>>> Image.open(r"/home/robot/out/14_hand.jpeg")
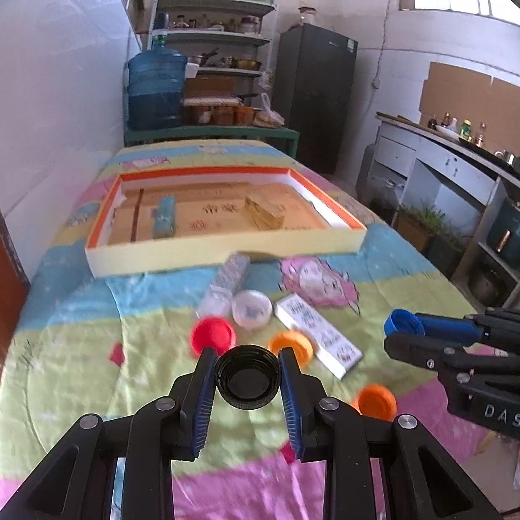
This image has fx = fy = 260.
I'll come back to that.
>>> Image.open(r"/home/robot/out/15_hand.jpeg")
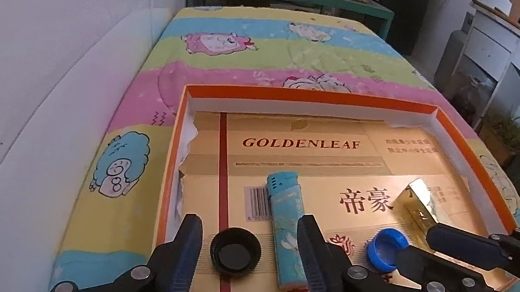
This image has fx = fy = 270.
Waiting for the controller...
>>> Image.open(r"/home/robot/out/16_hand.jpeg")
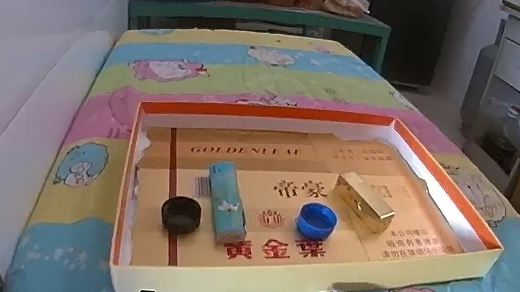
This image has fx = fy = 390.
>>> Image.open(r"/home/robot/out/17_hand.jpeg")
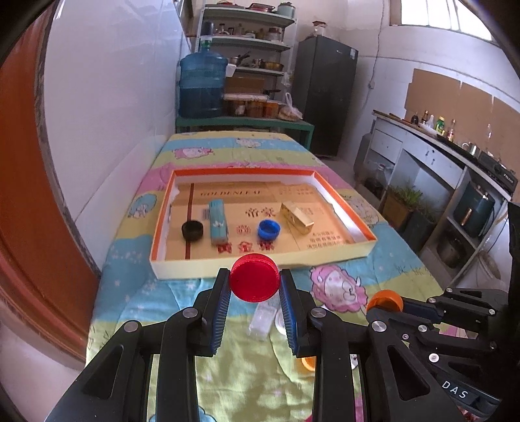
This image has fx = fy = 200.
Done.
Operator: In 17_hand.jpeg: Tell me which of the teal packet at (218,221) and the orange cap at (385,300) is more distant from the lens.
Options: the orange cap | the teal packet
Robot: the teal packet
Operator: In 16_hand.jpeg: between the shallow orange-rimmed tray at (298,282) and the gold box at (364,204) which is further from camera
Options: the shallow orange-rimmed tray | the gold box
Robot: the gold box
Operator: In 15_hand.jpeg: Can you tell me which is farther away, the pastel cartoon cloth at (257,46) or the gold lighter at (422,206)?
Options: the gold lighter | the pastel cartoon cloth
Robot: the pastel cartoon cloth
